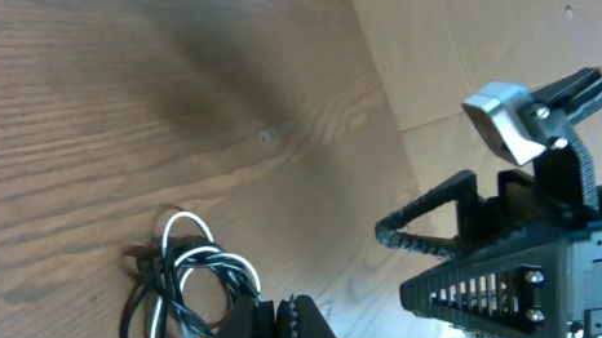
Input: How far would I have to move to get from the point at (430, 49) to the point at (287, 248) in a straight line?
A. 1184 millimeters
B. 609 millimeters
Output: B
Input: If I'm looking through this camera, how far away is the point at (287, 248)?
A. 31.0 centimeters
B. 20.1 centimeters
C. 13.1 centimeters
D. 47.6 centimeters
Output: D
